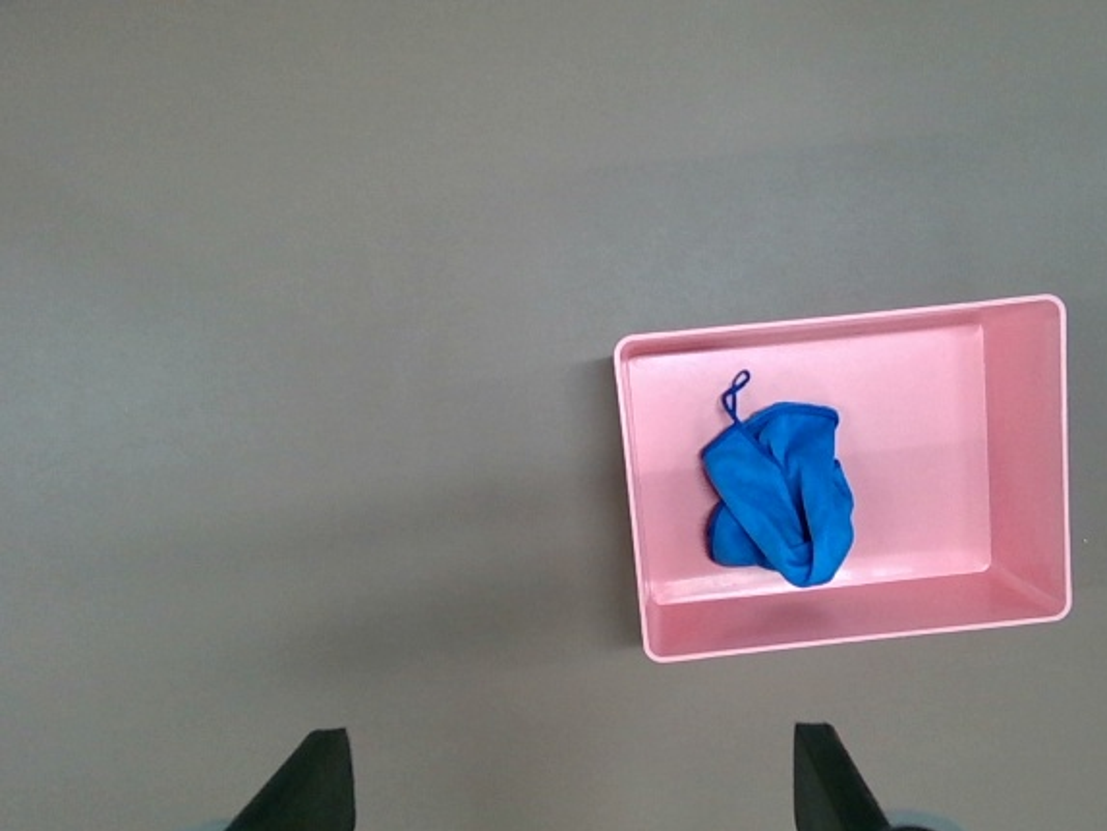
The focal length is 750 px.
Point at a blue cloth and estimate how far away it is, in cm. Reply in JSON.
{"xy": [775, 472], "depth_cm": 59.5}
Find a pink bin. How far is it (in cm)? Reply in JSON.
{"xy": [947, 395], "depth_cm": 62.4}
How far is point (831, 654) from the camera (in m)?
0.655
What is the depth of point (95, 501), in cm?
63.2
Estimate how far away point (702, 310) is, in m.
0.613
